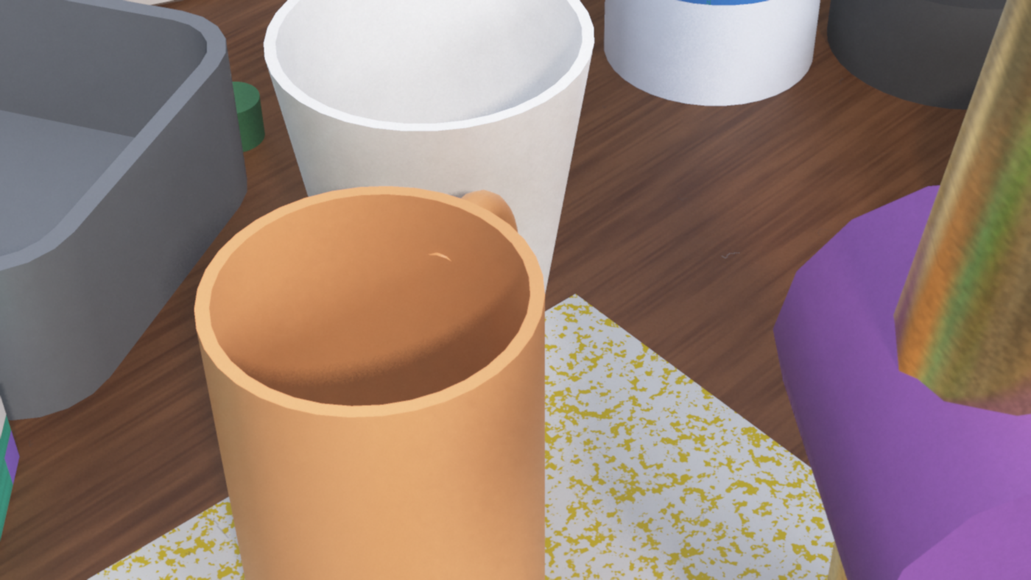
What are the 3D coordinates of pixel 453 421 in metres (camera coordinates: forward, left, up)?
(0.311, 0.012, -0.026)

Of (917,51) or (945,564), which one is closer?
(945,564)

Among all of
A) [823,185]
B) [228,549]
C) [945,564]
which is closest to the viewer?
[945,564]

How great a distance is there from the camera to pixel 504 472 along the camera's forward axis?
0.332 metres

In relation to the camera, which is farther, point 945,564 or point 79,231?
point 79,231

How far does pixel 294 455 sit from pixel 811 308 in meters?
0.107

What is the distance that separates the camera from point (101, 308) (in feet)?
1.457

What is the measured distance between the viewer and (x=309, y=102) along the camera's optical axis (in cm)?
40.0

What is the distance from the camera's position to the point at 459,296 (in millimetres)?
369

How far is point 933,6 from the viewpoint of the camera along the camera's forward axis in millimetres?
530

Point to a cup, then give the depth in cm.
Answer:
[437,85], 47.5 cm

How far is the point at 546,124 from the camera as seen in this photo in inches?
16.01

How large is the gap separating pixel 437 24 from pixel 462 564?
18.4 centimetres

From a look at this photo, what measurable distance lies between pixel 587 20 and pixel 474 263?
9.9cm

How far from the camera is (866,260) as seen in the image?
0.265 m

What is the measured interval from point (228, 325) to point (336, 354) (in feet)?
0.140

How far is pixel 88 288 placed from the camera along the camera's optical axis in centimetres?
43.5

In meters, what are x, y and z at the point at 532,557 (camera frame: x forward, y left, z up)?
(0.364, -0.004, -0.061)
